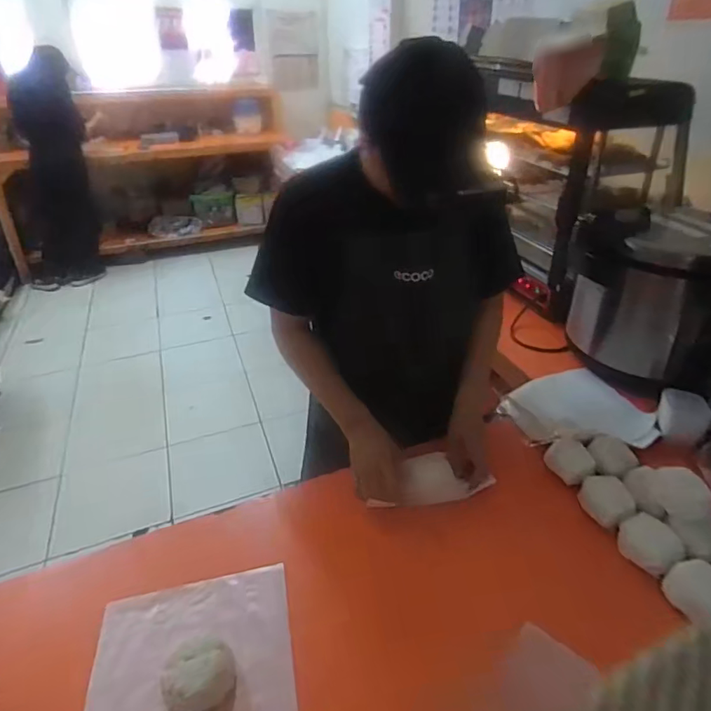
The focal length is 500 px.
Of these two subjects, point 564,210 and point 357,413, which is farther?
point 564,210

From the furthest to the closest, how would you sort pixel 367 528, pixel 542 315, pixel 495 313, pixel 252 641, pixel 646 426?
pixel 542 315
pixel 646 426
pixel 495 313
pixel 367 528
pixel 252 641

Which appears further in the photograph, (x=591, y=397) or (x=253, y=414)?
(x=253, y=414)

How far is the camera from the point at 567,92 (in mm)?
1026

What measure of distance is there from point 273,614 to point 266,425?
1.583 meters

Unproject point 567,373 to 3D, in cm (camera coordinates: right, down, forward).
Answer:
(52.0, 3.6, 121.5)

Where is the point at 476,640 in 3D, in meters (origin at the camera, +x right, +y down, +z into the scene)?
(0.173, 0.391, 0.761)

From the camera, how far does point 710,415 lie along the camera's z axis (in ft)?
3.050

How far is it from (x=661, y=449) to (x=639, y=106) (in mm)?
861

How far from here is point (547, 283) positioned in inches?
54.21

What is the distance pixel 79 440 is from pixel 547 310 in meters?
2.002

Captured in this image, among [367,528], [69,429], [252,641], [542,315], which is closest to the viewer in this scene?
[252,641]

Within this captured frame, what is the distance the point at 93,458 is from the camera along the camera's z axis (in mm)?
2186

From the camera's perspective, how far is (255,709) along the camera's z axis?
2.243ft

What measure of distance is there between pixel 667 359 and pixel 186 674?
3.412ft

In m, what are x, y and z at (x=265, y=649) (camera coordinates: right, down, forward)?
(-0.115, 0.378, 0.731)

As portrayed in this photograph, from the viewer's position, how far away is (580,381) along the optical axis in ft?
3.950

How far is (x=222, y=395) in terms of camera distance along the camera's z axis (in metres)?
2.525

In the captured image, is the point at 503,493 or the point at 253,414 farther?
the point at 253,414

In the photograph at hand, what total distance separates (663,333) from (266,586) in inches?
36.42

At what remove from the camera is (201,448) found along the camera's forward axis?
7.398 feet

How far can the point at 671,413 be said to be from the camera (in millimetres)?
982

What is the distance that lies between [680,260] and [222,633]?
1070 millimetres
